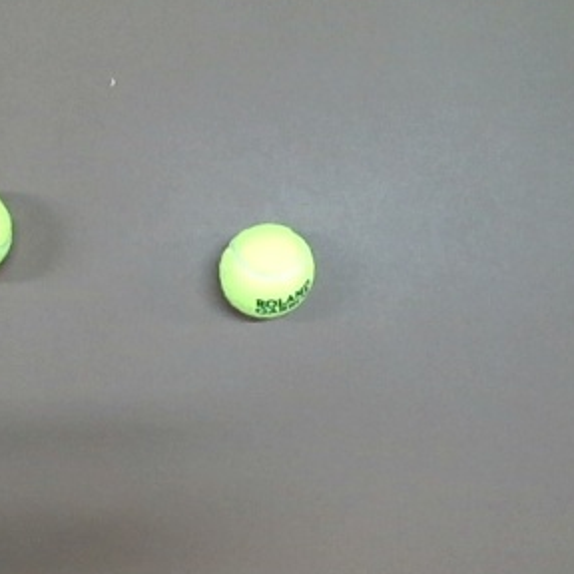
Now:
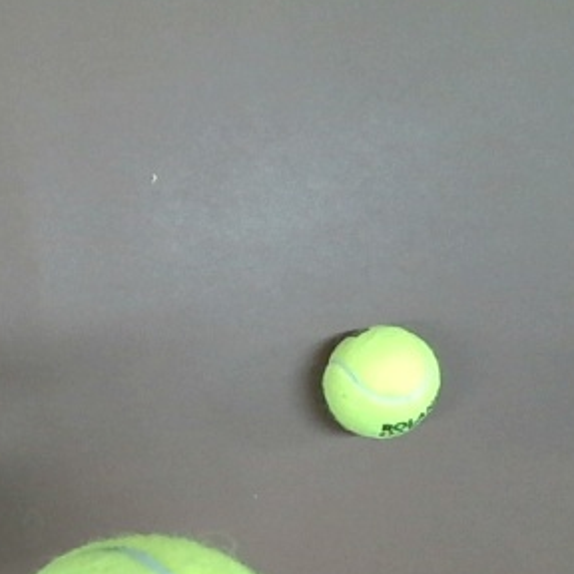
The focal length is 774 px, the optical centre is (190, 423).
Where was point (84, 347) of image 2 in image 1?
[37, 212]
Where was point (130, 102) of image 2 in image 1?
[101, 20]
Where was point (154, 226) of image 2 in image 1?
[106, 122]
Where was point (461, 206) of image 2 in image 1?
[361, 142]
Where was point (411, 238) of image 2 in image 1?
[316, 162]
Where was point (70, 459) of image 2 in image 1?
[13, 302]
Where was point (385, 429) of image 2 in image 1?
[259, 305]
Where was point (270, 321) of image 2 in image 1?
[189, 214]
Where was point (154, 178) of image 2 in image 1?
[111, 83]
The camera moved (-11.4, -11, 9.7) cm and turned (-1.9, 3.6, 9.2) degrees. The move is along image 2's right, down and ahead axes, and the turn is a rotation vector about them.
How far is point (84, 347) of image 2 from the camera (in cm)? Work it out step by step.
In image 1: (37, 212)
Lens distortion: small
Without the rotation = (37, 212) rotated by (1.9, -3.6, -9.2) degrees = (-51, 213)
Parallax in x = -51 − 84 = -135 px
Pixels from centre = -51 − 190 = -241 px
Depth = (focal length × move right − pixels from centre × move ahead) / parallax = (774 × (-11.4) − (-241) × 9.7) / (-135) = (-8823.6 − (-2337.7)) / (-135) = -6485.9 / (-135) = 48.0 cm
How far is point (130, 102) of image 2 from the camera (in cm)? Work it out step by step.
In image 1: (101, 20)
Lens distortion: small
Without the rotation = (101, 20) rotated by (1.9, -3.6, -9.2) degrees = (-18, 6)
Parallax in x = -18 − 130 = -148 px
Pixels from centre = -18 − 190 = -208 px
Depth = (focal length × move right − pixels from centre × move ahead) / parallax = (774 × (-11.4) − (-208) × 9.7) / (-148) = (-8823.6 − (-2017.6)) / (-148) = -6806 / (-148) = 46.0 cm
